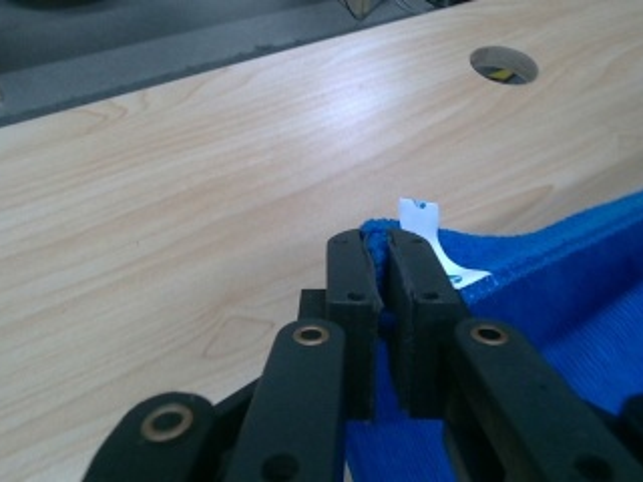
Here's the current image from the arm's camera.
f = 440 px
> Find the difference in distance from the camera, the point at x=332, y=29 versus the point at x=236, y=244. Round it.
1.25 m.
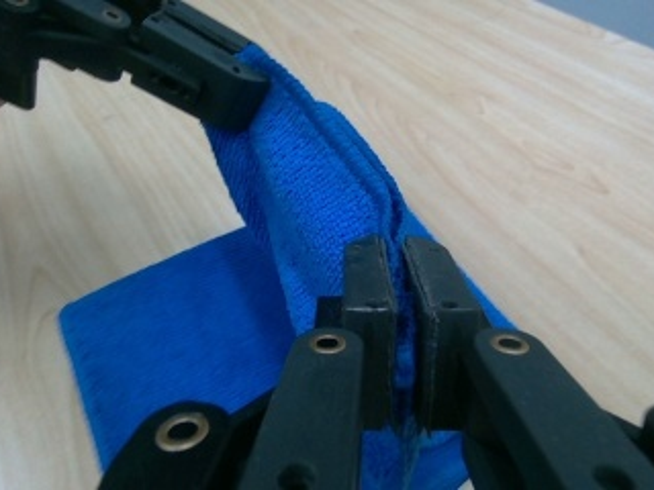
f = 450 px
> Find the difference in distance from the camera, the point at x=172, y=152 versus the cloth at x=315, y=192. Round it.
0.15 m.
